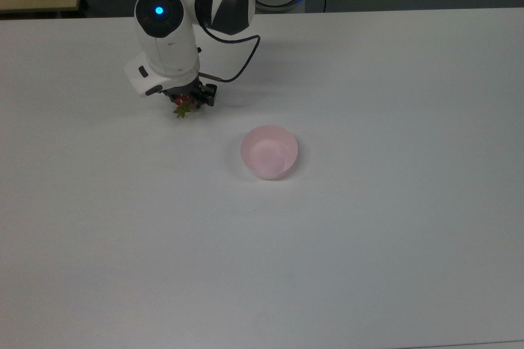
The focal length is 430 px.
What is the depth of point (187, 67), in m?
0.75
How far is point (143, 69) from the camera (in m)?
0.76
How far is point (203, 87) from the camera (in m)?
0.88
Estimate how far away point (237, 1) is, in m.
0.70
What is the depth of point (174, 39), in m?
0.65
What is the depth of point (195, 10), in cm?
70.4
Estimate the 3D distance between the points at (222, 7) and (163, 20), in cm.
10.6
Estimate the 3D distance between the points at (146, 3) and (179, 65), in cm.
11.8
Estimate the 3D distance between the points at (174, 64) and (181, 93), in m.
0.14
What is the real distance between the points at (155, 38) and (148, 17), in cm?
2.9
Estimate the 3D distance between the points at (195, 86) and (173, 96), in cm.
12.1
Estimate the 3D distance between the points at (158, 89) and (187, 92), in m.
0.08
